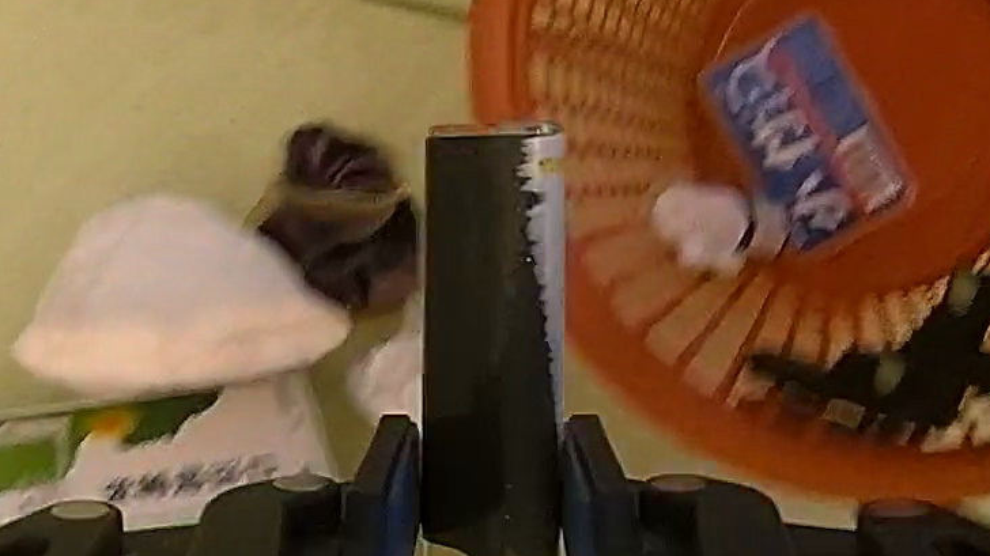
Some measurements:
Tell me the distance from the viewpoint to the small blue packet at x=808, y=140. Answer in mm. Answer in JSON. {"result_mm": 382}
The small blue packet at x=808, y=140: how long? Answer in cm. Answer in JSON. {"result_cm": 8.1}
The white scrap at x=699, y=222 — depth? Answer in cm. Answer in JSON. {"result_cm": 32.2}
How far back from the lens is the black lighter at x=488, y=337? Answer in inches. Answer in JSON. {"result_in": 5.2}
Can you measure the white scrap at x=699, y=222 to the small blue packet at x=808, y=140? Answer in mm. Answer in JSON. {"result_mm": 86}
